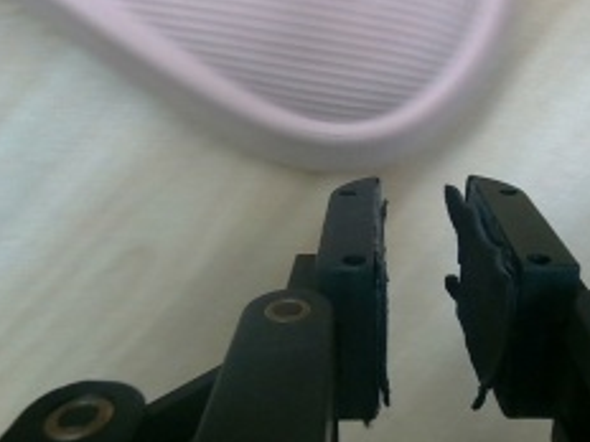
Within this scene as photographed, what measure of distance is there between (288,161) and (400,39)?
43mm

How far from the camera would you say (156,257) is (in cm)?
15.1

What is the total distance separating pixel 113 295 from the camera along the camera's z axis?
152mm

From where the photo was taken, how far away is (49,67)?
152 mm

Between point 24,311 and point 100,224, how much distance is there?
0.099 feet

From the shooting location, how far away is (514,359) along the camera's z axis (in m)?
0.080

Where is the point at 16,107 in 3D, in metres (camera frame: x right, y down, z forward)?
(-0.069, -0.029, 0.153)

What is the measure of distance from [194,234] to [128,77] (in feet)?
0.142

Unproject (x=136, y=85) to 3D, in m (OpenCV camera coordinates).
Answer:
(-0.039, -0.035, 0.150)

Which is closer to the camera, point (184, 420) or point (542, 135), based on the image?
point (184, 420)

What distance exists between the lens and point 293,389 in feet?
0.209

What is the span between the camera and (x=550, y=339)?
0.079 metres

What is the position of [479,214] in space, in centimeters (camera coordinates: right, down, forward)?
(3.5, -0.1, 10.0)

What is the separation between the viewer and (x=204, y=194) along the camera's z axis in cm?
14.9

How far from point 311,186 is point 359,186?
2.9cm

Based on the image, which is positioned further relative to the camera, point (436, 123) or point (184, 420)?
point (436, 123)

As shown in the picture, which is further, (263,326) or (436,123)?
(436,123)

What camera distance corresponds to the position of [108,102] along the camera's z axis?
0.151 meters

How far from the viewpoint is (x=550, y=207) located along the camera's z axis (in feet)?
0.455

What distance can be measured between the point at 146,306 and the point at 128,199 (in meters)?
0.028

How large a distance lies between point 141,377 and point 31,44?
0.090 meters
